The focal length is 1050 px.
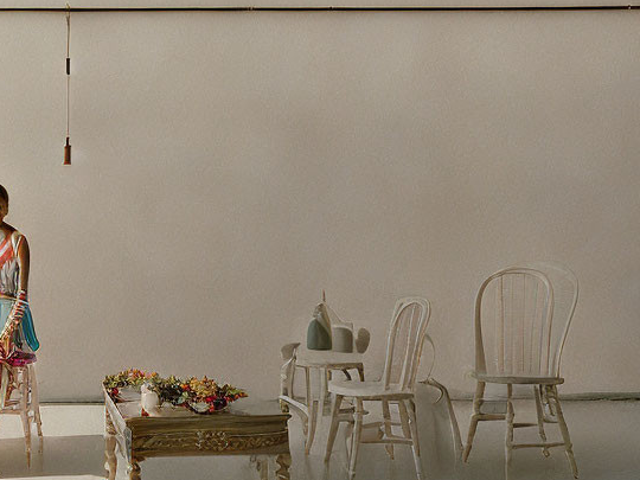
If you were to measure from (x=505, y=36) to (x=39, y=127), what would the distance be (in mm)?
3683

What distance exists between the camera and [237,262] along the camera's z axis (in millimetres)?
8235

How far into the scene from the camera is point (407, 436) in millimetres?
5444

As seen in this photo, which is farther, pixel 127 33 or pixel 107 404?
pixel 127 33

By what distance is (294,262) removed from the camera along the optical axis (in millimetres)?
8263

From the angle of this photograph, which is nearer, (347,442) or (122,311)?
(347,442)

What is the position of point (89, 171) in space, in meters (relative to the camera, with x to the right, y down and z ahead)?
(-1.77, -0.53, 8.17)

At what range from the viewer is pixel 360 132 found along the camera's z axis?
27.1 ft

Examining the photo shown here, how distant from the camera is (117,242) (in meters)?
8.19

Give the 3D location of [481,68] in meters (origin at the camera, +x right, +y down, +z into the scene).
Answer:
(1.27, -1.35, 8.30)

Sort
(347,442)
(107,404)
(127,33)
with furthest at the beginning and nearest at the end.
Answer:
(127,33), (347,442), (107,404)

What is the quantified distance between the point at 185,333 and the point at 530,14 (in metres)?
3.70

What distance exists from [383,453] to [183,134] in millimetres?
3234

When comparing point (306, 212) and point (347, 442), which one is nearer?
point (347, 442)

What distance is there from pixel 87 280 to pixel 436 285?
2.73 meters

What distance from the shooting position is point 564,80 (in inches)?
327

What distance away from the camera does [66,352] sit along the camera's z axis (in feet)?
26.7

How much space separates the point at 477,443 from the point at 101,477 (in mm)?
2302

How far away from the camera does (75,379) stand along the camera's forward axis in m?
8.15

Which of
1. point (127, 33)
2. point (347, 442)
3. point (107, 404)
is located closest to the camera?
point (107, 404)

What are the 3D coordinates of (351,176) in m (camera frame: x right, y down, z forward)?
(0.25, -0.50, 8.27)

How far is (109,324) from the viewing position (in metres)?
8.19

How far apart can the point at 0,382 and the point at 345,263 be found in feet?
10.8
